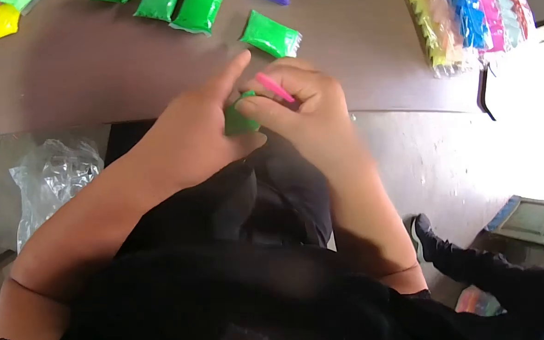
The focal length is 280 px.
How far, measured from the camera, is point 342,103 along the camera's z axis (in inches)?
9.71

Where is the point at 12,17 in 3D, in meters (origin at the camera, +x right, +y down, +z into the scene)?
(-0.352, -0.213, 0.225)

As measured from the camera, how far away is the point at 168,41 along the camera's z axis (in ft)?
1.03

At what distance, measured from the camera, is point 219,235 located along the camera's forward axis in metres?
0.29

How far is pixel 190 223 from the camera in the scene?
28.1 centimetres

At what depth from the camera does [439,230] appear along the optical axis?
1.37m

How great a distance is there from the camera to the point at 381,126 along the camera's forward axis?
46.12 inches

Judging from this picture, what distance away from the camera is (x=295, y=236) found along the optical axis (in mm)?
338

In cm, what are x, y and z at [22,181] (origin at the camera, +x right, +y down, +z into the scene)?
(-56.1, 3.8, 46.0)

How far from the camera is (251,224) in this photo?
0.32m

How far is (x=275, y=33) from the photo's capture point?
0.33 m

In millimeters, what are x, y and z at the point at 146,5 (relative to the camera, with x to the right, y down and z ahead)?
(-149, -207, 285)
